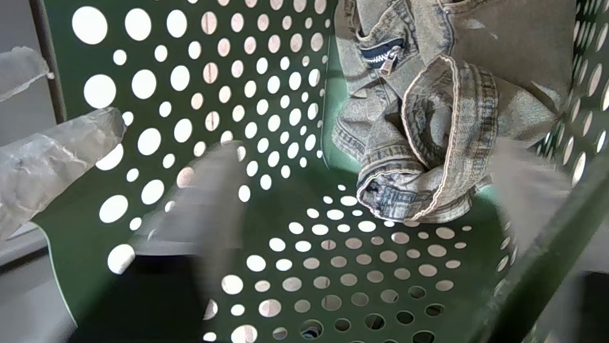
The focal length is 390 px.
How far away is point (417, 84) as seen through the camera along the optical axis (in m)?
0.294

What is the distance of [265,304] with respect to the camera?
283mm

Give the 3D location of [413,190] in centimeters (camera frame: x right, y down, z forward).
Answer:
(9.5, 1.6, 33.5)

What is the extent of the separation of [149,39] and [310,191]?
242mm

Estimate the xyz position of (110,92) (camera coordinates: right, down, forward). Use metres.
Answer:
(-0.108, -0.044, 0.227)

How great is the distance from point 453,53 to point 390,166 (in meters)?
0.107

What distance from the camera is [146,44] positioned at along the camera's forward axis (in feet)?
0.791

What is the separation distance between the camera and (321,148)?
1.523ft

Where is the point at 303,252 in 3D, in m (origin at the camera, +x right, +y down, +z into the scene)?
(-0.001, 0.075, 0.366)

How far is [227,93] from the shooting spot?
32.9 centimetres

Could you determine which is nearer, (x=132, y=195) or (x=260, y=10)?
(x=132, y=195)

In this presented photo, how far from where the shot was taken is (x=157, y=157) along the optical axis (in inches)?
10.14

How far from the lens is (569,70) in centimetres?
24.0

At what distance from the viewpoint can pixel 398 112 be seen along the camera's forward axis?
36.4 cm

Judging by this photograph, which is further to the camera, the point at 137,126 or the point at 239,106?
the point at 239,106

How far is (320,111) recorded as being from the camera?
44.4 centimetres

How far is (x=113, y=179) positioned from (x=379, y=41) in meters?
0.231

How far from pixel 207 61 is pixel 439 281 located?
0.847 feet

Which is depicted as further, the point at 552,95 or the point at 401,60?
the point at 401,60

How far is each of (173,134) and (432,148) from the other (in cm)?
20.6

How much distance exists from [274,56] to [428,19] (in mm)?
141
